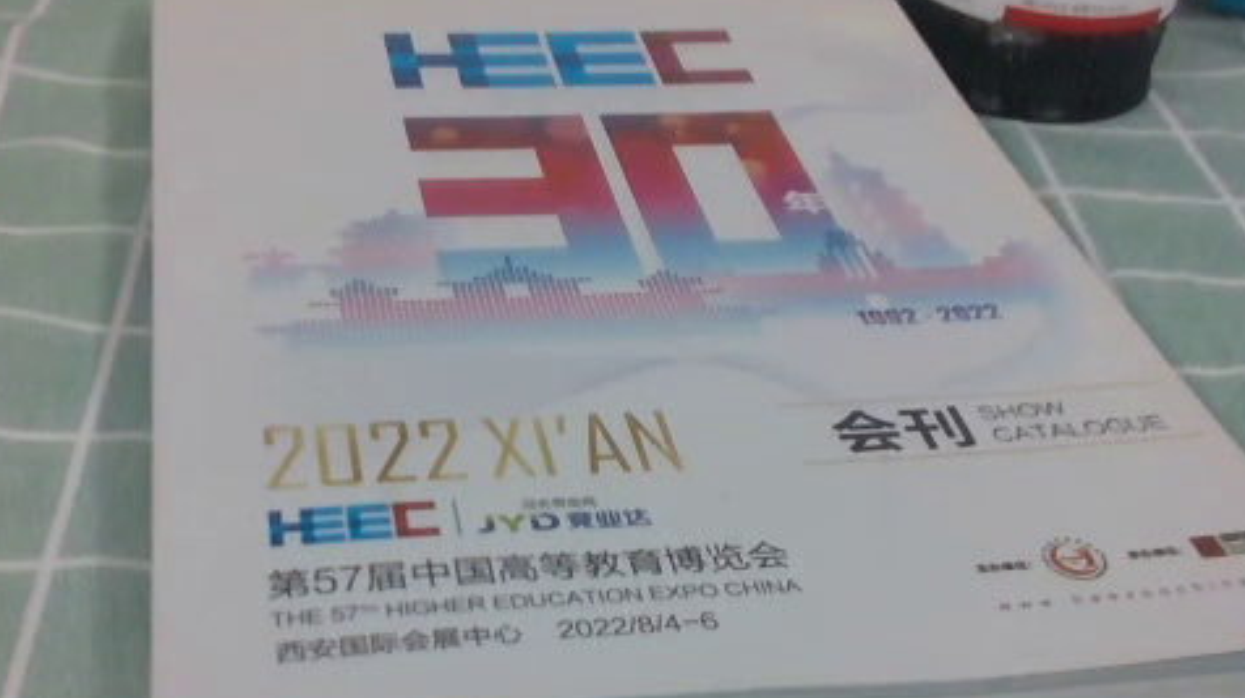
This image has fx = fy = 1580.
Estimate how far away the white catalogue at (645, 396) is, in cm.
33.6
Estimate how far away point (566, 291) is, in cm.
36.2
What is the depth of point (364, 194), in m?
0.388
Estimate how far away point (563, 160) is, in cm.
40.6
